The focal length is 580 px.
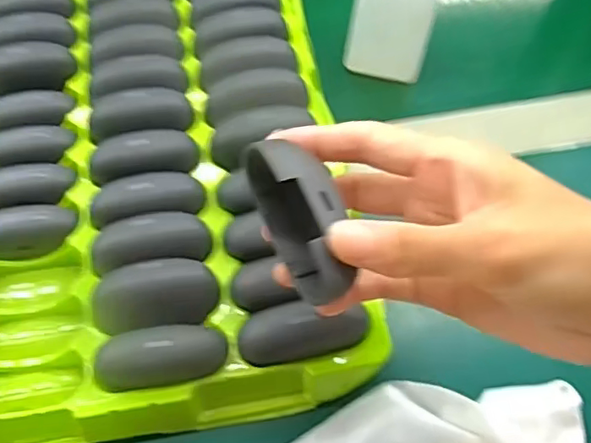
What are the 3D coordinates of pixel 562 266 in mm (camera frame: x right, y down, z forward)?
(87, 15, 195)

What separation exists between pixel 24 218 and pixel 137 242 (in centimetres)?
7.3

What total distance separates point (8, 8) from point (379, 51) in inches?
10.46

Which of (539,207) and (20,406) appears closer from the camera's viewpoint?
(539,207)

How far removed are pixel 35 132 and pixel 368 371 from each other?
0.255 m

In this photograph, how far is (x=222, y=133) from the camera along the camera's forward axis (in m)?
0.361

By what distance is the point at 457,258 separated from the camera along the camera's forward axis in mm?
203

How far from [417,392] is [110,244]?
186 millimetres

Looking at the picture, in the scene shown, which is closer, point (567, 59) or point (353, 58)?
point (353, 58)

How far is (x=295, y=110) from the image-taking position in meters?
0.364

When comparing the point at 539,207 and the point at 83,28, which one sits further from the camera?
the point at 83,28

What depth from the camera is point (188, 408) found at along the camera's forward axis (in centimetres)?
29.8

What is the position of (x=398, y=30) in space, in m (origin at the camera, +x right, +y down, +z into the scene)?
(0.069, -0.129, 0.398)

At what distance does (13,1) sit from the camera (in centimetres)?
40.9

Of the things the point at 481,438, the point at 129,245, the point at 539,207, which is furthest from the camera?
the point at 129,245

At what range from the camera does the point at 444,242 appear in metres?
0.206

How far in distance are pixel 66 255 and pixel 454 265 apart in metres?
0.231

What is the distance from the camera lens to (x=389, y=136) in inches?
9.40

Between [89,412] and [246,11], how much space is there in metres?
0.279

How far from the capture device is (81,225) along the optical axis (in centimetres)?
33.7

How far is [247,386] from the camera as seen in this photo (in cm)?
30.3

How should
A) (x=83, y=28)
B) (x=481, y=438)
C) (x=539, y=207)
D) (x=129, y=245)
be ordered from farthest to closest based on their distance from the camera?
(x=83, y=28) → (x=129, y=245) → (x=481, y=438) → (x=539, y=207)

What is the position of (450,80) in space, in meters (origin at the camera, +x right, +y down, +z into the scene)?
(0.176, -0.161, 0.678)
